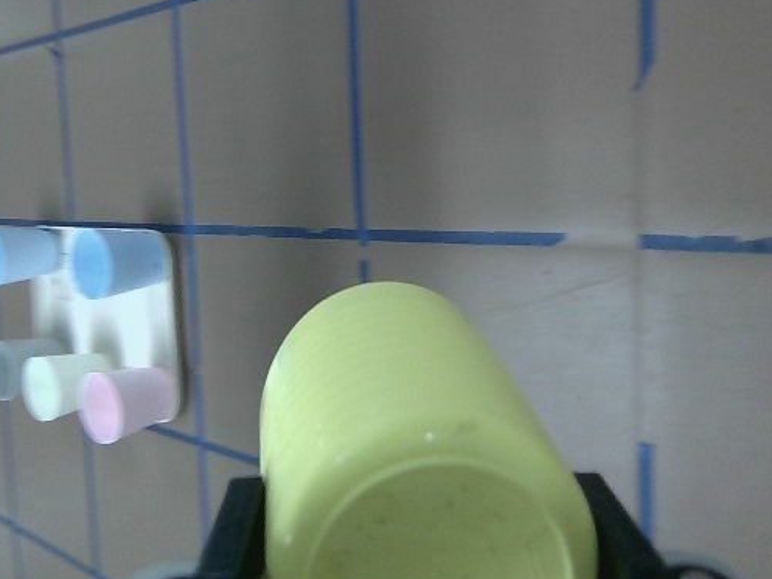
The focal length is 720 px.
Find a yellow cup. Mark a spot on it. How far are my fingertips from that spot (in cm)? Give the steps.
Where the fingertips would meet: pixel (413, 509), depth ~ 16.0 cm
Yellow cup: pixel (427, 505), depth ~ 11.6 cm
Forward = object depth - fingertip depth = 11.6 - 16.0 = -4.4 cm
Right of the fingertips ~ -0.1 cm
Down from the fingertips ~ -1.6 cm
Total distance = sqrt(forward**2 + right**2 + down**2) = sqrt((-4.4)**2 + (-0.1)**2 + (-1.6)**2) = 4.7 cm
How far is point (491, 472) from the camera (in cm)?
11.6
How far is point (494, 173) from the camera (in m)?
0.564
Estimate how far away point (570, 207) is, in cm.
52.8
